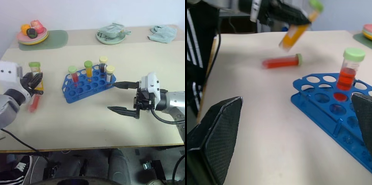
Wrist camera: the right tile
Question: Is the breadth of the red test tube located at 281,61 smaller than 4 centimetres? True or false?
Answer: True

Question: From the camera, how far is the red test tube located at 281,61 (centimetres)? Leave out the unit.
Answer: 41.1

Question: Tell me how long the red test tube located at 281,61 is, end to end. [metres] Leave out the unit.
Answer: 0.106

